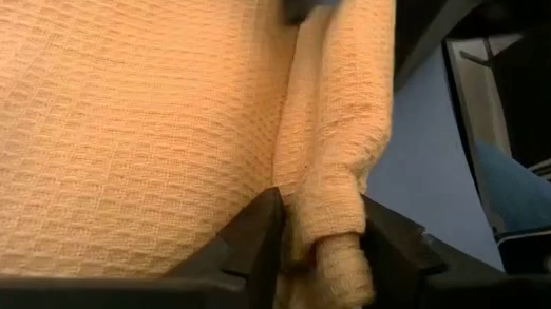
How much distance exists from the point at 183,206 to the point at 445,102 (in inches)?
5.88

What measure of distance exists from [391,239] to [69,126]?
88 mm

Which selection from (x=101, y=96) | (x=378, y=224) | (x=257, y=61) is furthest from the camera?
(x=257, y=61)

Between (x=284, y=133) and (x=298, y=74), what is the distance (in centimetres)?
2.5

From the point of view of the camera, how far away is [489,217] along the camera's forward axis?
0.159m

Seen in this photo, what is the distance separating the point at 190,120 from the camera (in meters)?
0.107

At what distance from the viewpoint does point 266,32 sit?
0.139 meters

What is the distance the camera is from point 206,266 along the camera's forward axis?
6.1 cm

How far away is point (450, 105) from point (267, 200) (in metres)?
0.136

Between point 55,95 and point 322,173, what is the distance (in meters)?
0.078

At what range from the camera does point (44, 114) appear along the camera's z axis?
3.63 inches

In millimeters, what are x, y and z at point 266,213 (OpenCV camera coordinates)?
(-2, 15, 86)

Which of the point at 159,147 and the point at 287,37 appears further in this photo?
the point at 287,37

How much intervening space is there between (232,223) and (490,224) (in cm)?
13.5

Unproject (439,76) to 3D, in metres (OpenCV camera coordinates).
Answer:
(0.091, -0.043, 0.188)

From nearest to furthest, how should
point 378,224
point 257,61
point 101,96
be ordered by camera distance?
point 378,224 → point 101,96 → point 257,61

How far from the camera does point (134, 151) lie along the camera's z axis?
0.318 ft

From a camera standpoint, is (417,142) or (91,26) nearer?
(91,26)

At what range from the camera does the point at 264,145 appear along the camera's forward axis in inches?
4.69

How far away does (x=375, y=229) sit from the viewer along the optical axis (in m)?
0.077

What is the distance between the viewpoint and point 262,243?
71 mm

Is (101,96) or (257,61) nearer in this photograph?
(101,96)

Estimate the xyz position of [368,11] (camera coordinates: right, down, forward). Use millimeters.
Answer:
(29, -45, 106)
